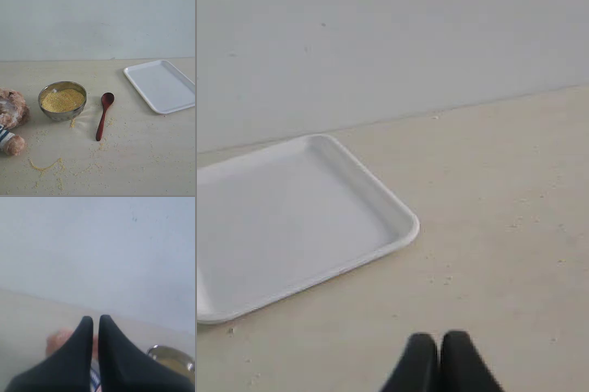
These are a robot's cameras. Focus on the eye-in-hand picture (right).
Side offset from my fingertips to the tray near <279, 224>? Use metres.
0.147 metres left to line up with the tray near <279, 224>.

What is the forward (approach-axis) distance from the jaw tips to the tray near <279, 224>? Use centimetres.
Around 37.2 centimetres forward.

